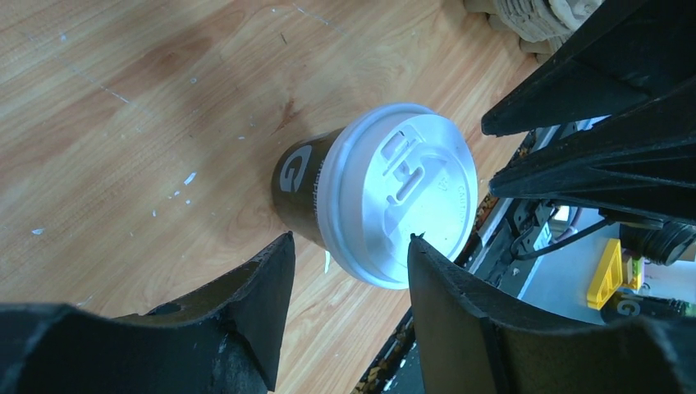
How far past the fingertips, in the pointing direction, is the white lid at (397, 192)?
About 20 mm, forward only.

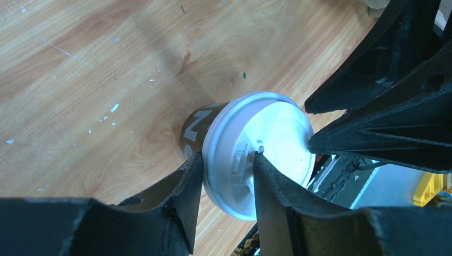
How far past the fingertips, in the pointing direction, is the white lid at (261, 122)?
About 12 mm, forward only.

